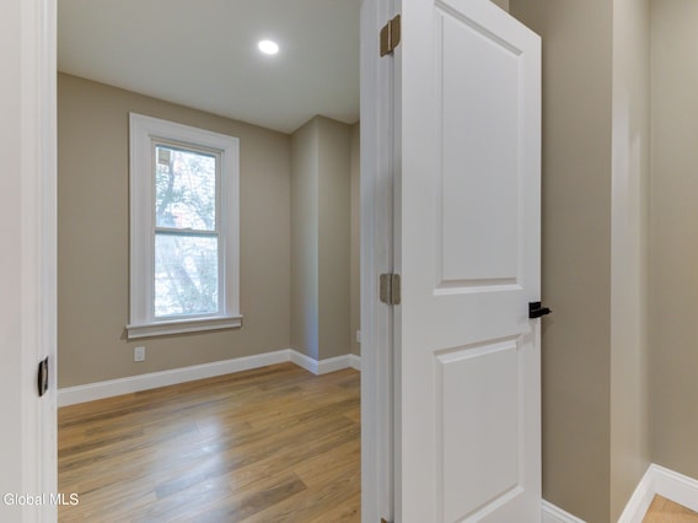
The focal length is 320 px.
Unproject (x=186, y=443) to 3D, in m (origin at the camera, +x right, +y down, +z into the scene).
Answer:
(-1.04, 1.16, 2.05)

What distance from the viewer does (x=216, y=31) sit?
2.13 metres

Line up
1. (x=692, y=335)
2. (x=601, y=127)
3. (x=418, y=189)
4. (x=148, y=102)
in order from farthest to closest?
(x=148, y=102) > (x=692, y=335) > (x=601, y=127) > (x=418, y=189)

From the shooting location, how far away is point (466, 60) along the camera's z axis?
43.1 inches

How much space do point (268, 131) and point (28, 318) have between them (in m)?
3.45

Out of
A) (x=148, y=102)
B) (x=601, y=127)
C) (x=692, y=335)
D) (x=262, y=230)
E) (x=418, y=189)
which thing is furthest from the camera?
(x=262, y=230)

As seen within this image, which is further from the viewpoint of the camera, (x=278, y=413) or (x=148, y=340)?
(x=148, y=340)

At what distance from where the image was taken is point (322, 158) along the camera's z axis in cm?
340

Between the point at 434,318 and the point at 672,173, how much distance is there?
4.92 ft

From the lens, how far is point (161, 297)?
303 cm

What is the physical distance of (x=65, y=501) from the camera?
1.54 m

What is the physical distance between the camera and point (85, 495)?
1.59 meters

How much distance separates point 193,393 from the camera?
111 inches

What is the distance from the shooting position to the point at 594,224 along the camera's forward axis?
1.25 m

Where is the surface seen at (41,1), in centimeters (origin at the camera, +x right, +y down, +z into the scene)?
(-55, -47, 58)

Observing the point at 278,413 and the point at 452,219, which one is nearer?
the point at 452,219

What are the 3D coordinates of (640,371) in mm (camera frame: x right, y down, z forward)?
(1342, 507, 1492)

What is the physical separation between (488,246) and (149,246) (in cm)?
290

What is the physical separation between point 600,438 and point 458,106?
1.33 meters

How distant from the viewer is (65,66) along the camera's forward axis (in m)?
2.48

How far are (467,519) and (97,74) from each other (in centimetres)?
371

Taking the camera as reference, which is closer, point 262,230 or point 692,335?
point 692,335

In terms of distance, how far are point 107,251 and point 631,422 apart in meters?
3.61
